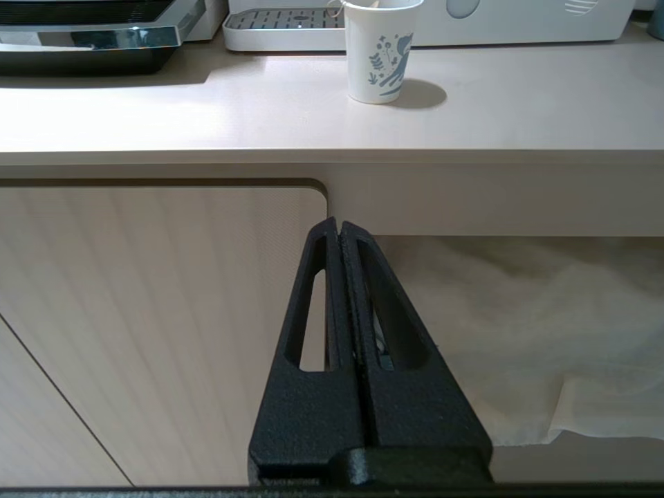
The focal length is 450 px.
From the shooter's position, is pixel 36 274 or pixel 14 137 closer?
pixel 14 137

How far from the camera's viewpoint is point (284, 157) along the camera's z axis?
1.282 feet

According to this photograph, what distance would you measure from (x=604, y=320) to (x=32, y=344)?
2.688ft

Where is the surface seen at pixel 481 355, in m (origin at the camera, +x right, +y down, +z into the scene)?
(0.237, 0.169, 0.732)

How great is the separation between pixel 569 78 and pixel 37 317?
675 millimetres

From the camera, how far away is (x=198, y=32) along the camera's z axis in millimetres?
566

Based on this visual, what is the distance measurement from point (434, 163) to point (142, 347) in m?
0.430

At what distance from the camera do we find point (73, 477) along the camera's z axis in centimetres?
90.0

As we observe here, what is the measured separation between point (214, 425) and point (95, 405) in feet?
0.625

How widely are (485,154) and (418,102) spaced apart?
100 mm

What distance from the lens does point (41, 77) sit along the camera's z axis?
0.497m

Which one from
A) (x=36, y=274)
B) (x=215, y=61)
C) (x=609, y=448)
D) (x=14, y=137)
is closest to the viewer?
(x=14, y=137)

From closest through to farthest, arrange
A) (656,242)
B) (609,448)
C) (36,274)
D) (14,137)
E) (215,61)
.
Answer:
(14,137)
(36,274)
(215,61)
(656,242)
(609,448)

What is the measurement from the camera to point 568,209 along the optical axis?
0.444 meters

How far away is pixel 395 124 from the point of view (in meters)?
0.421

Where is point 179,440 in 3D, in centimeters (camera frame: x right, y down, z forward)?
(-26.6, 33.5, 76.5)

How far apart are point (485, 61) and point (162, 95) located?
0.370 m

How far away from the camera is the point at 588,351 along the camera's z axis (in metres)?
0.736

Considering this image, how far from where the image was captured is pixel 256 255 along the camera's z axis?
18.15 inches

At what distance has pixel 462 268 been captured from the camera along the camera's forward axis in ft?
2.352

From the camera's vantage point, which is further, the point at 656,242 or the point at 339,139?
the point at 656,242

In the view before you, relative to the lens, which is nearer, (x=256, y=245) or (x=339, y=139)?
(x=339, y=139)

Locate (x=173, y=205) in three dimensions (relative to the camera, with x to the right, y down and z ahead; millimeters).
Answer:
(-149, -42, 414)
